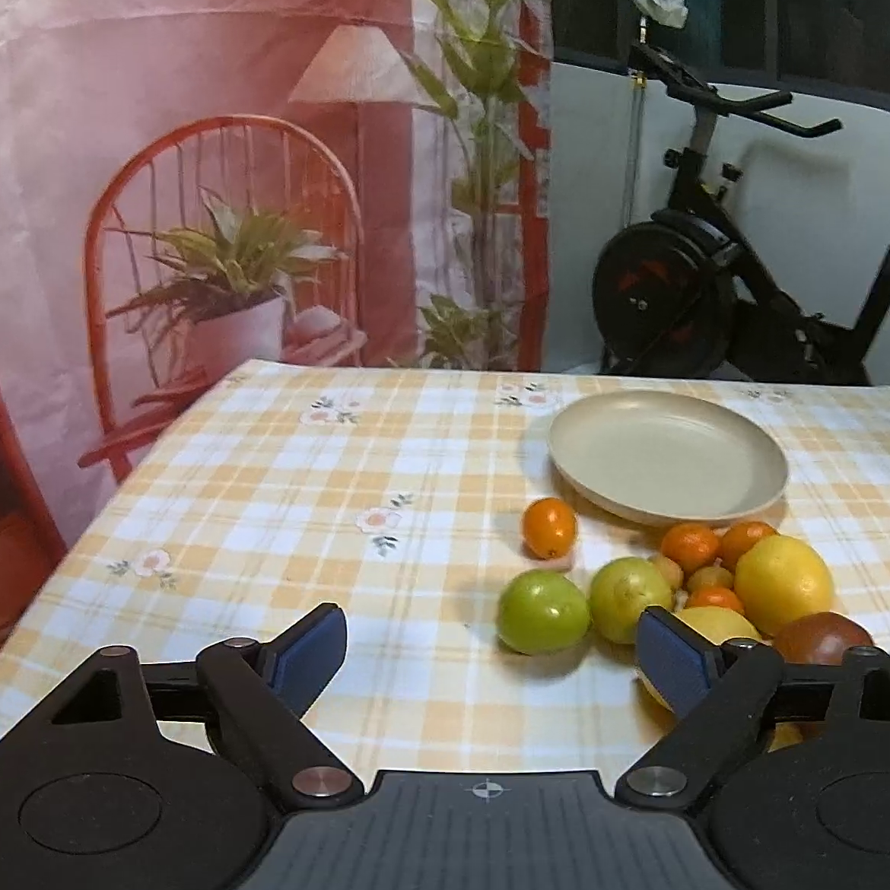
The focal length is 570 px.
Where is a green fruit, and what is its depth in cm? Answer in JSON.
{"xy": [545, 611], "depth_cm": 27.9}
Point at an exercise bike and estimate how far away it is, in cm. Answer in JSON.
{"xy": [672, 313], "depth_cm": 141.5}
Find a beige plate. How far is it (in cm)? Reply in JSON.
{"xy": [654, 456], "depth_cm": 46.0}
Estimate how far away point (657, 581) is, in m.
0.29
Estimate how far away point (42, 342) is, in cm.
45.2
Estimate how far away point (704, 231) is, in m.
1.25
